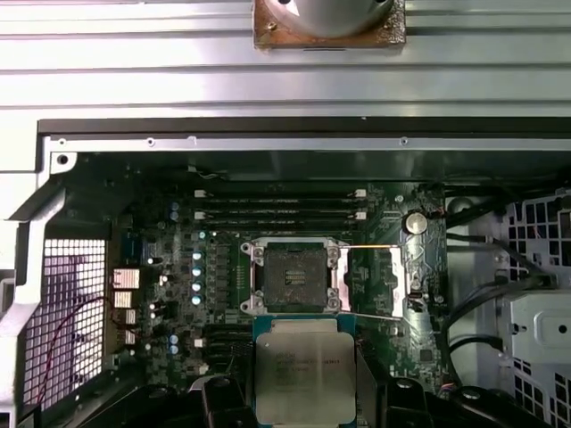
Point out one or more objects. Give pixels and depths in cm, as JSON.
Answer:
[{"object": "thin metal lever", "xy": [375, 247], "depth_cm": 33.4}, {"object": "cpu cover", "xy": [379, 281], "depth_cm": 33.2}]

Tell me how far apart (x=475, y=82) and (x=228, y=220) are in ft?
0.939

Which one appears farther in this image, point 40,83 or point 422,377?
point 40,83

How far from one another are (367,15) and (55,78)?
1.069 feet

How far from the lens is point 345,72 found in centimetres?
36.5

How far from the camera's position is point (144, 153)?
0.199 meters

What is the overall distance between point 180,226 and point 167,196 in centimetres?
3.2

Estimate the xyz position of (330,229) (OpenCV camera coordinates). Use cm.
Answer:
(4.4, 1.1, 33.5)

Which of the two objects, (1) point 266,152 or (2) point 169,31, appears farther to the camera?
(2) point 169,31

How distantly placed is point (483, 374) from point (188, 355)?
11.09 inches

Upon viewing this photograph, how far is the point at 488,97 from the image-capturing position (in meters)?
0.357

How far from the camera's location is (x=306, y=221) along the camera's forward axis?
0.336 m

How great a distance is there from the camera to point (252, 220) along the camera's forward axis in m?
0.337

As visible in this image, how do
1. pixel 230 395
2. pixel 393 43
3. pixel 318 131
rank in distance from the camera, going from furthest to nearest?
pixel 393 43, pixel 318 131, pixel 230 395

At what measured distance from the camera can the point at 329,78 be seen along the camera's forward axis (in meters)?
0.365

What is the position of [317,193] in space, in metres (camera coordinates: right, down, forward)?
(0.032, -0.023, 0.337)

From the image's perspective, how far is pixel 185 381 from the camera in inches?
12.90

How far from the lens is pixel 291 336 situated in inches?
5.94
